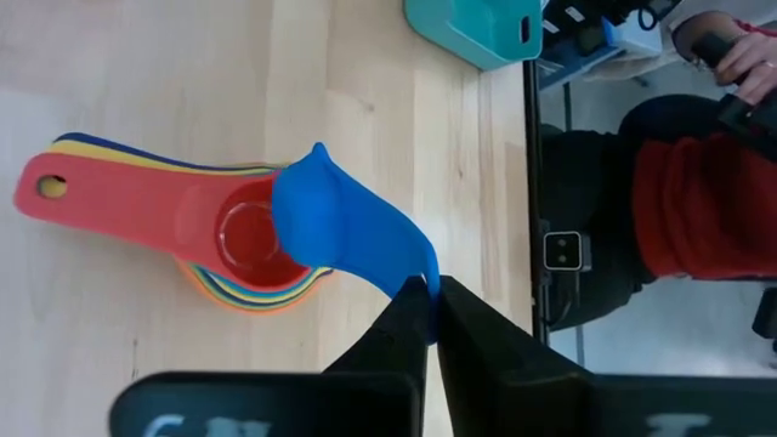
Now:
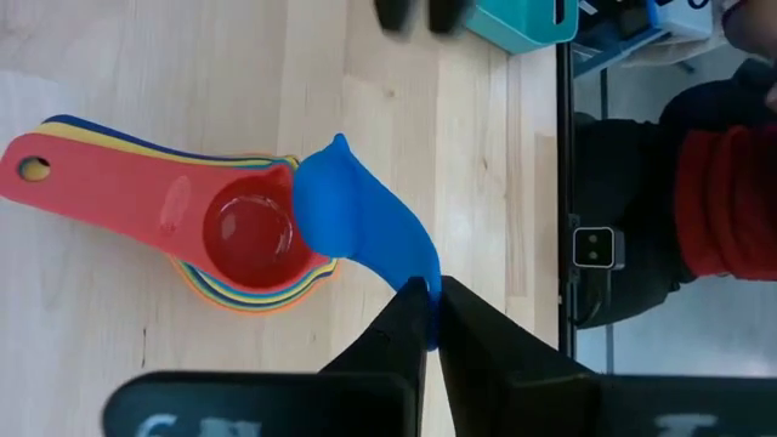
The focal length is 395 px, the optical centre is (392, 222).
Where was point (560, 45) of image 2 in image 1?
[526, 62]
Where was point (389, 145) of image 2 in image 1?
[370, 155]
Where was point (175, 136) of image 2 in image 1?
[164, 148]
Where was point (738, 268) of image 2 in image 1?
[693, 270]
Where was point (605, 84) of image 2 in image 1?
[568, 97]
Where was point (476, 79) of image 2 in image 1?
[450, 93]
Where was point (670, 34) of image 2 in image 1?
[625, 52]
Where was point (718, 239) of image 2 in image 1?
[674, 242]
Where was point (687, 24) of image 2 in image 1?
[640, 43]
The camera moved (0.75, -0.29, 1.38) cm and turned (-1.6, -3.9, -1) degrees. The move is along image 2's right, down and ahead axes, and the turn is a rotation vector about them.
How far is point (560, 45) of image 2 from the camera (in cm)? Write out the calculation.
Match in image 1: (526, 62)
Lens distortion: small
Corrected for the turn = (526, 62) rotated by (1.6, 3.9, 1) degrees = (562, 47)
Shift in x = 562 - 560 = 2 px, too small to triangulate
Depth by eye: about 48.1 cm
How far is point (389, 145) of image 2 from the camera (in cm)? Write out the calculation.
Match in image 1: (370, 155)
Lens distortion: small
Corrected for the turn = (370, 155) rotated by (1.6, 3.9, 1) degrees = (398, 144)
Shift in x = 398 - 389 = 9 px, too small to triangulate
Depth by eye: about 32.2 cm
